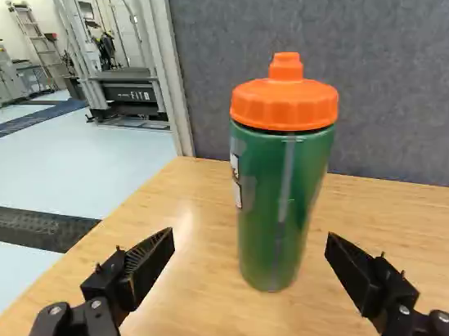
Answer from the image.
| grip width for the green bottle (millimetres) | 65 |
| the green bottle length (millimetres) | 217 |
